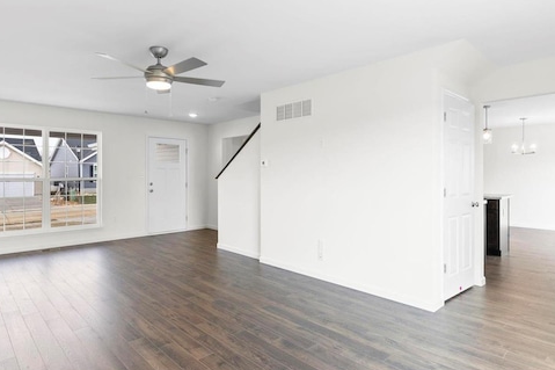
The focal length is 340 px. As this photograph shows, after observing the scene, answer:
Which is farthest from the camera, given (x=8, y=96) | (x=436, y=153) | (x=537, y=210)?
(x=537, y=210)

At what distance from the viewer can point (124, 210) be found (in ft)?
21.6

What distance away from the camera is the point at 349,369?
235cm

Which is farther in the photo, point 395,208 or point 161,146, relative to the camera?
point 161,146

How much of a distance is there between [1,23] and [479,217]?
517cm

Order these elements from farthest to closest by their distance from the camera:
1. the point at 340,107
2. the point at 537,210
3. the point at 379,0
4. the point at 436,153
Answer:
the point at 537,210 → the point at 340,107 → the point at 436,153 → the point at 379,0

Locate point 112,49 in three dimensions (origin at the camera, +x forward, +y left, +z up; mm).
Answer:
(3063, 1579, 1298)

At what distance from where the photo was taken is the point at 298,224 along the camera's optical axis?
458 cm

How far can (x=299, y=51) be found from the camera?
3345 millimetres

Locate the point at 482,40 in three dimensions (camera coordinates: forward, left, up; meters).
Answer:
(3.17, -1.81, 1.30)

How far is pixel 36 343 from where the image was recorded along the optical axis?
2473 millimetres

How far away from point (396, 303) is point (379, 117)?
195 centimetres

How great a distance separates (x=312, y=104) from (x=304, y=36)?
1.43 meters

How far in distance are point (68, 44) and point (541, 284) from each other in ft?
19.0

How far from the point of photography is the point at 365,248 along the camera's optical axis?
12.8 ft

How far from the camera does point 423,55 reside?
134 inches

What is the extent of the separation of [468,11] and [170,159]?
244 inches

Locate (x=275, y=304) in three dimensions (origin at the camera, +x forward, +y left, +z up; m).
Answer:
(3.44, 0.04, -1.20)

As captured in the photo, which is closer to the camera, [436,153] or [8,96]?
[436,153]

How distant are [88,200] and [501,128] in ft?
32.9

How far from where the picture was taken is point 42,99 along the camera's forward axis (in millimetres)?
5007

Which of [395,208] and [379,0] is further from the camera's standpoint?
[395,208]

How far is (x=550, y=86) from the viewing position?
12.3 feet
